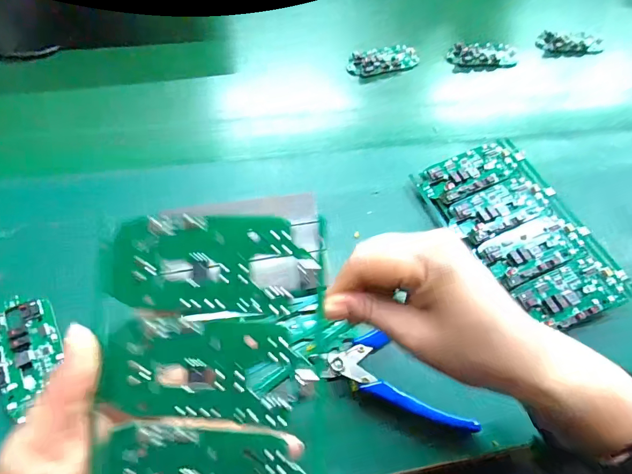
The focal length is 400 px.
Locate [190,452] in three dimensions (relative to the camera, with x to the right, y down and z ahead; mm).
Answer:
(-57, 97, 176)

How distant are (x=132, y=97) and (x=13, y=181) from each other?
0.206 m

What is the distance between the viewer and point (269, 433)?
0.572 feet

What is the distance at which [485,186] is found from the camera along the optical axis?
0.406 m

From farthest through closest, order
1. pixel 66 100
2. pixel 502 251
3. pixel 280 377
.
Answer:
pixel 66 100, pixel 502 251, pixel 280 377

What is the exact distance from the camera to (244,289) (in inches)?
7.15

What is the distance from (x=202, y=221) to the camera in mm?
187

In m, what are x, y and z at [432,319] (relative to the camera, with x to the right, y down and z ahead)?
(0.057, 0.041, 0.200)

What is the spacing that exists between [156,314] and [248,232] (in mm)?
58

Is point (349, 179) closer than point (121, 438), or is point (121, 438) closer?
point (121, 438)

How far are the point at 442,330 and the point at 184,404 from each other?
0.417ft

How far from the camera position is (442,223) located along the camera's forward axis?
39.5cm

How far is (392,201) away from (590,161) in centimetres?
22.5

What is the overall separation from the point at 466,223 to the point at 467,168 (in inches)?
2.45

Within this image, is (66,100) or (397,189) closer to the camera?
(397,189)

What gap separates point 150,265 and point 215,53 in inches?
22.56

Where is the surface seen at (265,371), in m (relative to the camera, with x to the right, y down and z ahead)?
(-0.023, 0.060, 0.178)

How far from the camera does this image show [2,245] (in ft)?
1.099

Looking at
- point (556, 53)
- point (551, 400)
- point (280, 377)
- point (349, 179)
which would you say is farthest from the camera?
point (556, 53)

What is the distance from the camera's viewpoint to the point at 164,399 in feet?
0.590

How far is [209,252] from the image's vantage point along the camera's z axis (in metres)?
0.185

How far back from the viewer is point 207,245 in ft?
0.609

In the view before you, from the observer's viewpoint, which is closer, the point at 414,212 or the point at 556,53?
the point at 414,212
